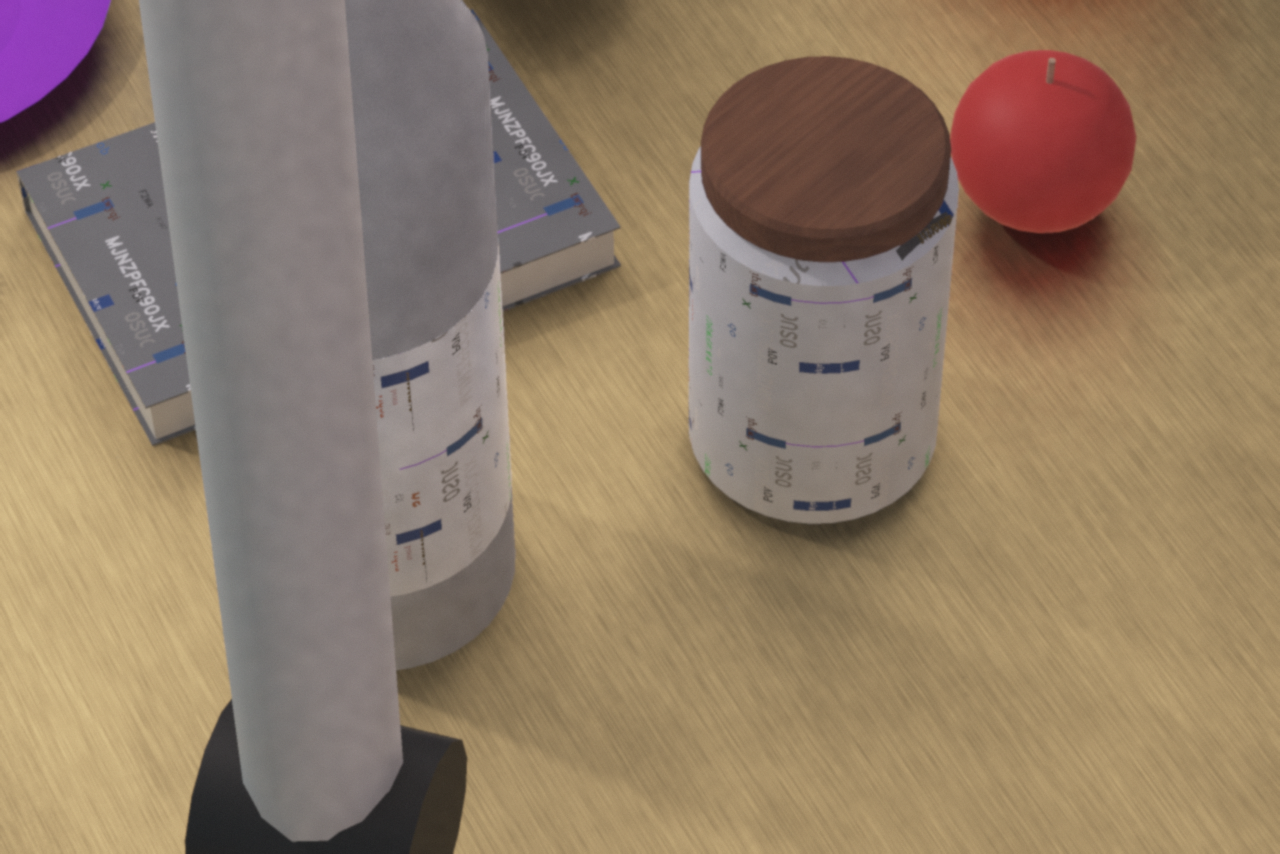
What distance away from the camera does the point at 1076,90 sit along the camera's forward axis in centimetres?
126.2

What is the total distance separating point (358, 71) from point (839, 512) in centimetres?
28.7

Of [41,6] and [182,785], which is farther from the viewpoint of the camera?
[41,6]

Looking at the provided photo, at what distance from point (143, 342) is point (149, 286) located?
2.5cm

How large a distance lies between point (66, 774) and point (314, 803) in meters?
0.20

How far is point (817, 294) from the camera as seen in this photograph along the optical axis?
1.12 metres

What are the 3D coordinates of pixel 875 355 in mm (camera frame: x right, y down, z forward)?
(74, -22, 1149)

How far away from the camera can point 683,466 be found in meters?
1.23

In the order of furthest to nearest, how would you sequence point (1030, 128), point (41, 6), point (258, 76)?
point (41, 6) > point (1030, 128) > point (258, 76)

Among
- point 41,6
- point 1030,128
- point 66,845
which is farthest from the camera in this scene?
point 41,6

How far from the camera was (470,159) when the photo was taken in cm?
102.9

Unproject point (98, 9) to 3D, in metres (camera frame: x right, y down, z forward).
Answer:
(-0.200, -0.154, 1.354)

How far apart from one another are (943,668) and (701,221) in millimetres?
168

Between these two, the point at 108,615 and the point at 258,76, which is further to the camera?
the point at 108,615

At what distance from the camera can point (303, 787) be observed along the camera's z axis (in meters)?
0.98

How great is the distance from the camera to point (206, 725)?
46.02 inches

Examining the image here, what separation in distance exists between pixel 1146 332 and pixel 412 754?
37.7cm

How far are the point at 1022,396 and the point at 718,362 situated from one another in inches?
5.26

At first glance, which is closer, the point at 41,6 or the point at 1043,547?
the point at 1043,547

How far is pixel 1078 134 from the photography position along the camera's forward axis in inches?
49.44

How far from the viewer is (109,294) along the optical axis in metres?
1.26

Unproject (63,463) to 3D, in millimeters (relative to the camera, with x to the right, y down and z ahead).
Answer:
(-195, 12, 1237)

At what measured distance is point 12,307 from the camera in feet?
4.20
